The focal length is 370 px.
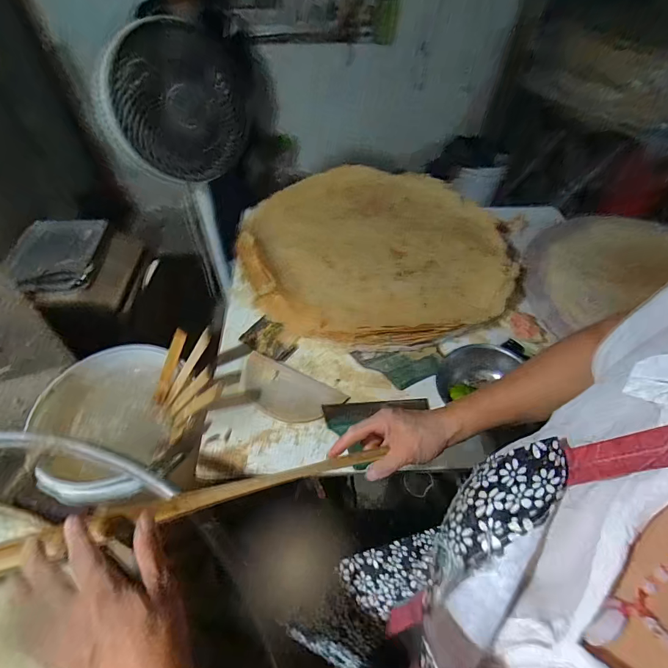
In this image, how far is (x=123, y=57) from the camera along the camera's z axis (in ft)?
2.290

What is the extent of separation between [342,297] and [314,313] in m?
0.079

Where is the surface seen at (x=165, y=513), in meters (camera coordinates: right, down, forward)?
(-0.164, 0.174, 0.364)

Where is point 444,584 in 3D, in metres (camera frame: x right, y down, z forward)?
(0.062, 0.141, 0.211)

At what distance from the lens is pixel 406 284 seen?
0.847 metres

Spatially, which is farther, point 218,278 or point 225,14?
point 225,14

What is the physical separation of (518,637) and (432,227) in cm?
91.5

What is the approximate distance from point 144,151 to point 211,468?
0.646 meters

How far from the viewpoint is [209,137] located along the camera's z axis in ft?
2.739

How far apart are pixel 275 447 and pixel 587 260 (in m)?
0.862

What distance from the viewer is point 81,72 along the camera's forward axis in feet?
6.021

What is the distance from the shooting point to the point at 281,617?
0.451 meters

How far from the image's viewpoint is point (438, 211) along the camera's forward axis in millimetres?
1013

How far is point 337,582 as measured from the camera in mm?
447

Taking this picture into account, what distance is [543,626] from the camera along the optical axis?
0.195 meters

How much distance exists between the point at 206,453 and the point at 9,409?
0.458 m

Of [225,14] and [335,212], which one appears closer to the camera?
[335,212]

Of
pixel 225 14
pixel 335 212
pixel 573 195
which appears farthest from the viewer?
pixel 573 195

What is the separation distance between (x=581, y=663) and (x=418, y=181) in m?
1.092

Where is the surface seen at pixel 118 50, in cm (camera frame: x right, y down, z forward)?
(-39.5, -51.9, 68.5)

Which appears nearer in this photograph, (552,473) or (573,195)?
(552,473)

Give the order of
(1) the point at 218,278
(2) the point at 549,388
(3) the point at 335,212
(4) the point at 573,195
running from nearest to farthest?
(2) the point at 549,388
(3) the point at 335,212
(1) the point at 218,278
(4) the point at 573,195

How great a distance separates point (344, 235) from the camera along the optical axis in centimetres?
95.4
